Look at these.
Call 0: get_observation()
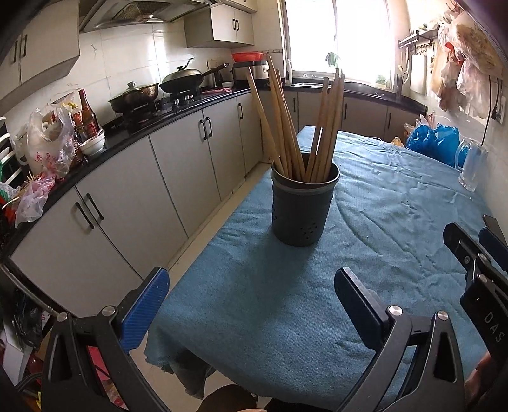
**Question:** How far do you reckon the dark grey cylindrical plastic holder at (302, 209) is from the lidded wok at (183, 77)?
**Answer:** around 123.0 cm

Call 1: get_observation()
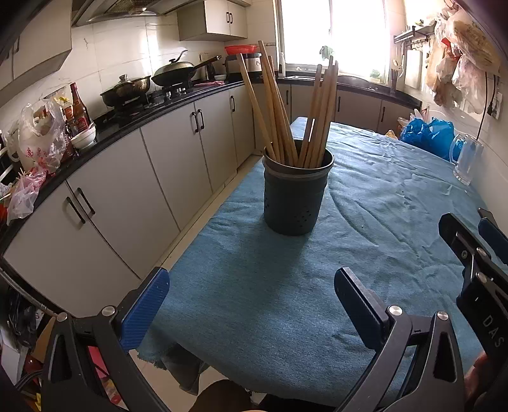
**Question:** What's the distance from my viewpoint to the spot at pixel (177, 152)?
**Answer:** around 95.9 cm

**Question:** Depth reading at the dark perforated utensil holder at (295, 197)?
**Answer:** around 20.6 cm

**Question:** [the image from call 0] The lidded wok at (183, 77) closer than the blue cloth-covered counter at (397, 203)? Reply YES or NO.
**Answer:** NO

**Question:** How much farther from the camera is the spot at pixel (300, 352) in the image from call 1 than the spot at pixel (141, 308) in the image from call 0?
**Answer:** 6.9 cm

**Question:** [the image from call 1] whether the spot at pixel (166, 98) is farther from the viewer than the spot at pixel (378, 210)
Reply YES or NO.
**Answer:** YES

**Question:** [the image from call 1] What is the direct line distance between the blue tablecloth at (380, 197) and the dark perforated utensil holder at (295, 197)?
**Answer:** around 21.2 cm

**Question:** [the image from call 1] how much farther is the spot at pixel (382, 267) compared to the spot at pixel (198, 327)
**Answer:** around 3.4 cm

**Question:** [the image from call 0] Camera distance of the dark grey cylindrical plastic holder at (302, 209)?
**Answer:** around 21.3 cm

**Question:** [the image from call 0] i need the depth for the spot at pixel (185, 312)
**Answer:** around 19.2 cm

